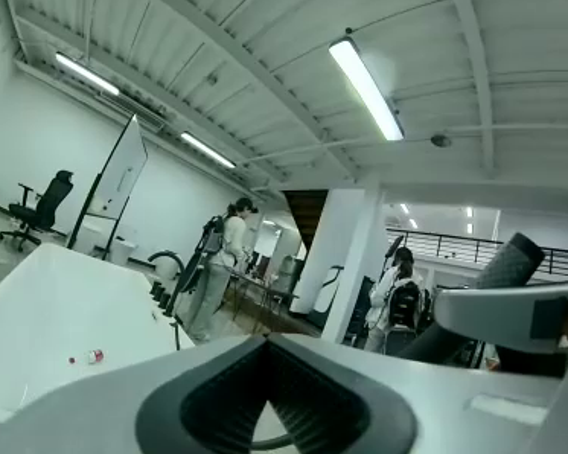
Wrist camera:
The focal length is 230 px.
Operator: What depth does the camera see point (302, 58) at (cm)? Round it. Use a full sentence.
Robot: The distance from the camera to point (302, 58) is 197 cm.
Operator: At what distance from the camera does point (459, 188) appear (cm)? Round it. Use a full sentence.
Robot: In camera coordinates, point (459, 188) has a depth of 266 cm.
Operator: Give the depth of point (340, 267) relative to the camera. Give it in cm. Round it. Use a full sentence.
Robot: From the viewpoint of this photo, point (340, 267) is 378 cm away.
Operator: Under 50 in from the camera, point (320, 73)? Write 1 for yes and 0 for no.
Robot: 0
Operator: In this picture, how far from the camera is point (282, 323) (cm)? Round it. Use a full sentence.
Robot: The estimated depth of point (282, 323) from the camera is 348 cm.
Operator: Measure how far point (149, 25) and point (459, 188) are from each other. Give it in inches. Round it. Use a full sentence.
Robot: Point (149, 25) and point (459, 188) are 166 in apart.
